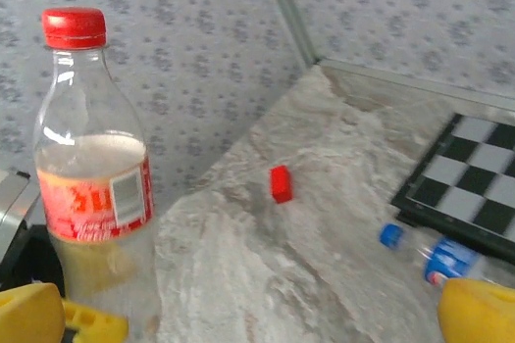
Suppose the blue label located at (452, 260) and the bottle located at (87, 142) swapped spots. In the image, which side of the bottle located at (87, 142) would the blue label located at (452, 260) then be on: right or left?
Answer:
left
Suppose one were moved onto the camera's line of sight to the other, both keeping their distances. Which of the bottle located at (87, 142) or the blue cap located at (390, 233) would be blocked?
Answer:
the blue cap
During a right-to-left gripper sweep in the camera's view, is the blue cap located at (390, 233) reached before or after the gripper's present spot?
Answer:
before
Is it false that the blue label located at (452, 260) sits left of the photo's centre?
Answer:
yes
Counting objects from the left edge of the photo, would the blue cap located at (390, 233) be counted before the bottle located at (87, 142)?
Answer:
no
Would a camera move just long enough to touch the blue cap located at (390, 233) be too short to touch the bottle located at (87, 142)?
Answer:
no
